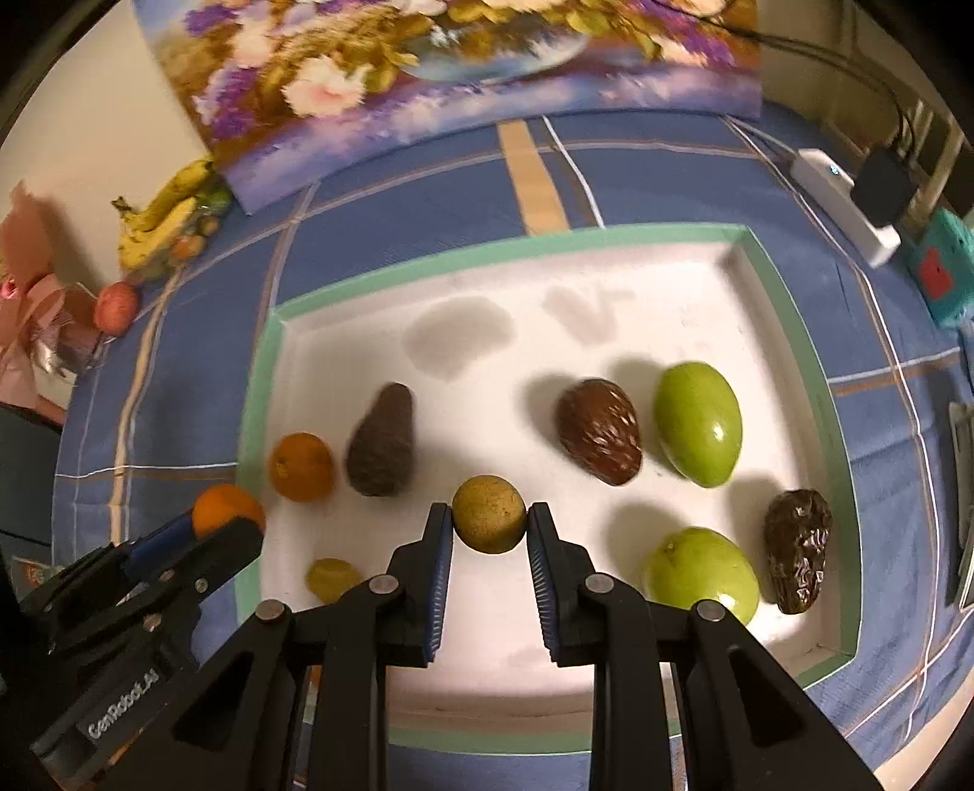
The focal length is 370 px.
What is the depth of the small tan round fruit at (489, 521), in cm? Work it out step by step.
Real size ~ 2.5 cm
Edges: (486, 475), (492, 553)
Apparent size = sqrt((492 - 486)**2 + (553 - 475)**2) = 78 px
Distance = focal length * real size / apparent size = 370 * 2.5 / 78 = 11.9 cm
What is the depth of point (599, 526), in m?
0.149
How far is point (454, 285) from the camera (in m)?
0.197
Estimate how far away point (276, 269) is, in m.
0.255
